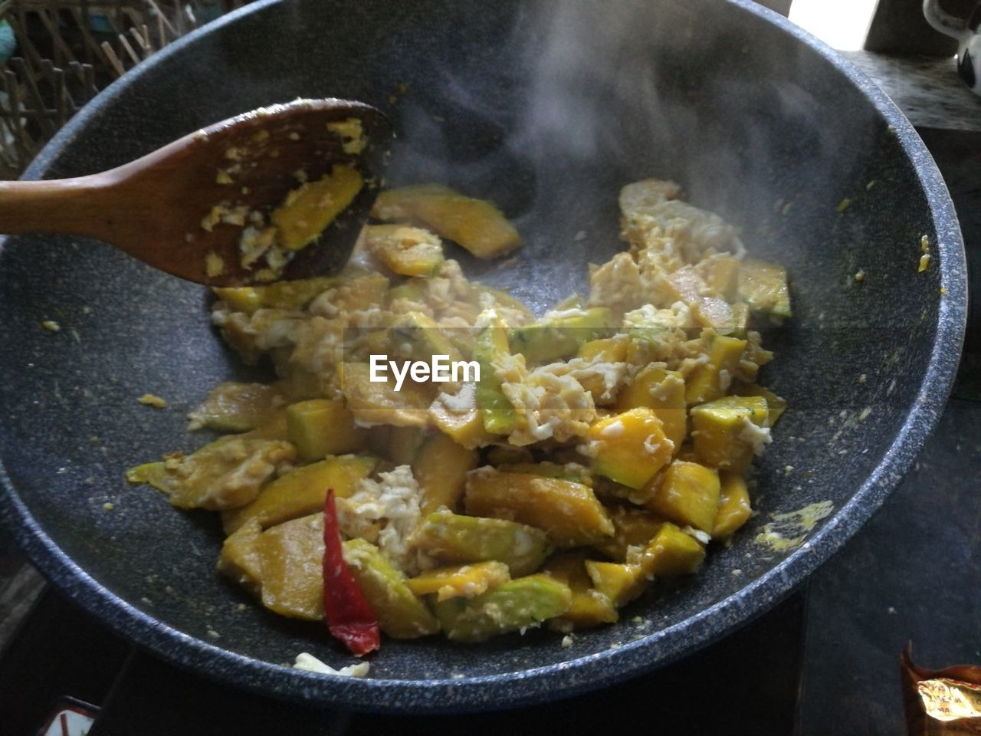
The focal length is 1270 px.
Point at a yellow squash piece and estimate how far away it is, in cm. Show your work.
Pixel: (217, 473)
Edge pixels: (126, 479), (295, 455)
Size in pixels = √((295 − 126)² + (479 − 455)²) = 171 px
Real size ≈ 6.0 cm
Depth = focal length × real size / size in pixels = 1270 × 6.0 / 171 = 44.6 cm
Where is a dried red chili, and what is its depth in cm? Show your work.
Pixel: (346, 592)
Edge pixels: (328, 490), (361, 655)
Size in pixels = √((361 − 328)² + (655 − 490)²) = 168 px
Real size ≈ 5.4 cm
Depth = focal length × real size / size in pixels = 1270 × 5.4 / 168 = 40.8 cm
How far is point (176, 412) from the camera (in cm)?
47.7
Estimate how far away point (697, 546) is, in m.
0.414
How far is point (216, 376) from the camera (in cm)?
49.7
